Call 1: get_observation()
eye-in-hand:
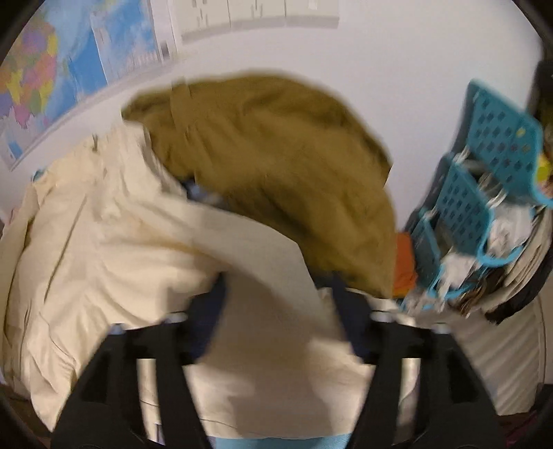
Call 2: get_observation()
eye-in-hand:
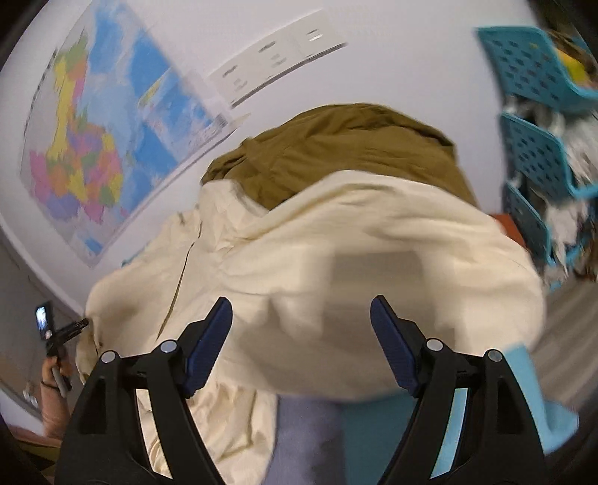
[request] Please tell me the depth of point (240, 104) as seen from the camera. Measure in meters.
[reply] 0.413 m
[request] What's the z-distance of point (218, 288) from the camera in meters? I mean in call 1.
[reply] 0.095 m
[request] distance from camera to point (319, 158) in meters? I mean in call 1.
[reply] 0.203 m
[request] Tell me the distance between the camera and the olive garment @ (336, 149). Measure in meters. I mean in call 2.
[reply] 0.279 m
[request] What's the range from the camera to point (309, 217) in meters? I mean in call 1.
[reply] 0.176 m
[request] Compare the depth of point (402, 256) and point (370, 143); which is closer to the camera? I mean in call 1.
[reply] point (370, 143)
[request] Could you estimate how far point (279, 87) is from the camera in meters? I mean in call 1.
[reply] 0.238 m
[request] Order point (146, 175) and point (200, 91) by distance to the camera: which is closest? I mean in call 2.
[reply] point (200, 91)
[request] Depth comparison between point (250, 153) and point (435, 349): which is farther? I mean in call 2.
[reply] point (250, 153)
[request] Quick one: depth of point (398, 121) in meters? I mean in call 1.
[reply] 0.395 m
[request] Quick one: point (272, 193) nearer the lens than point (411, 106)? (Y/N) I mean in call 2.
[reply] Y
